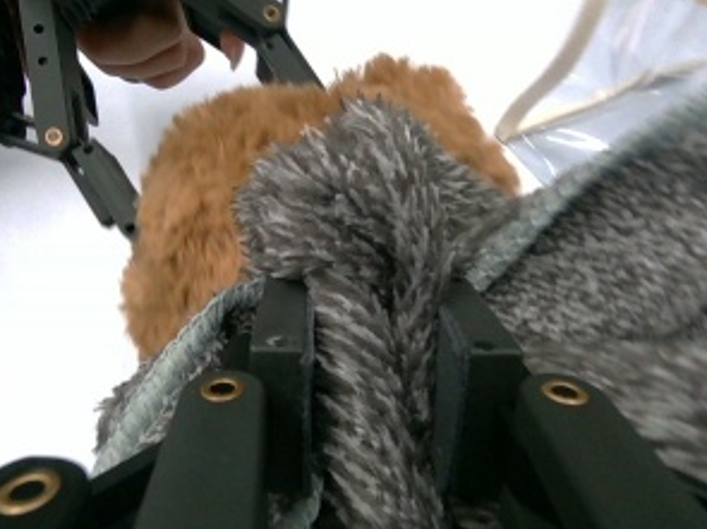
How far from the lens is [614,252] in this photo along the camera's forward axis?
0.336 feet

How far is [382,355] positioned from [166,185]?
0.10 metres

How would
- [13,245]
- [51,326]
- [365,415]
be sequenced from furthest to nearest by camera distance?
1. [13,245]
2. [51,326]
3. [365,415]

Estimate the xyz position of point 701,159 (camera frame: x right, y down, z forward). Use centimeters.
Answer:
(6.5, -2.0, 10.3)

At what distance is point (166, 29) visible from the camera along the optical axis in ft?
0.63

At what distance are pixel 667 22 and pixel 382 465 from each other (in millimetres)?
425

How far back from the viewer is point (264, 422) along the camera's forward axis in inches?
2.46

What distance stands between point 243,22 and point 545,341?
136 millimetres

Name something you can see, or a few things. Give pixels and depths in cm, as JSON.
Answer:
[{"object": "grey garment", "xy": [379, 221], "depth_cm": 9.0}]

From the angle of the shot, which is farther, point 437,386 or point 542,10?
point 542,10

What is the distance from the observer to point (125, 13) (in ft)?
0.60

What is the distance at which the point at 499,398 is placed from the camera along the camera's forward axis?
0.08 m

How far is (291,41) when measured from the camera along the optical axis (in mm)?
167

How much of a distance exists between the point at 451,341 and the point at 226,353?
0.120 feet

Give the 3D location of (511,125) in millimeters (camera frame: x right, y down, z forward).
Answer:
(90, -80, 307)

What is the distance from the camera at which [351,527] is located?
7.4 cm

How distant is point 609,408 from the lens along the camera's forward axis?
67mm

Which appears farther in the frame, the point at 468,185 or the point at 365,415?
the point at 468,185
